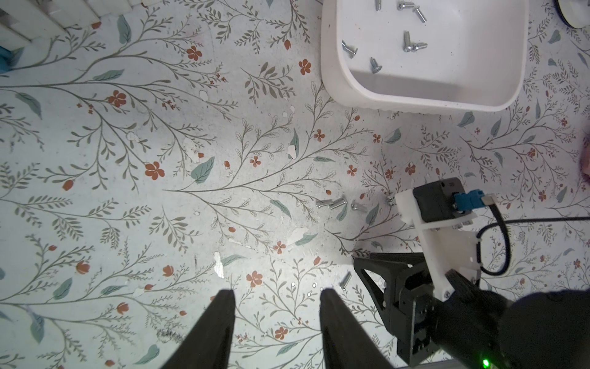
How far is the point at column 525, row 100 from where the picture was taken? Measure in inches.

Approximately 12.8 in

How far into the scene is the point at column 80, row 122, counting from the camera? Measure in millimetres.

Approximately 204 mm

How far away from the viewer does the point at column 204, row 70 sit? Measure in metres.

Approximately 0.226 m

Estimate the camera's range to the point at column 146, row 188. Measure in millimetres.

Approximately 220 mm

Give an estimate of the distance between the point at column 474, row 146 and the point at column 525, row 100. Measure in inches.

Approximately 4.6 in

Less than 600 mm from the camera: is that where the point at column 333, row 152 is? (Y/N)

Y

